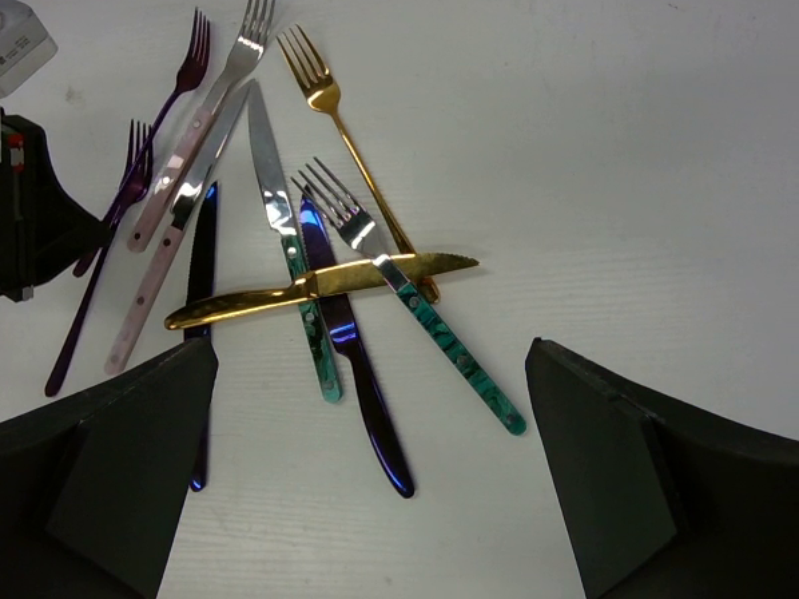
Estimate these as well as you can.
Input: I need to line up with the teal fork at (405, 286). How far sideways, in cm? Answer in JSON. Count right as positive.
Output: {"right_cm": 2.4}
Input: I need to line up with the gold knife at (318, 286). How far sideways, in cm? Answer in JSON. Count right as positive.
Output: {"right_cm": -3.3}
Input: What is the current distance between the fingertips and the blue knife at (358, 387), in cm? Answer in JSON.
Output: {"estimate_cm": 19.9}
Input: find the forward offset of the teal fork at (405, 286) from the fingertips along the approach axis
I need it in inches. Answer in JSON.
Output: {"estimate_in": 5.3}
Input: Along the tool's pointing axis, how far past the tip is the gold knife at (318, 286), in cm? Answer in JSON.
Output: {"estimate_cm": 14.1}
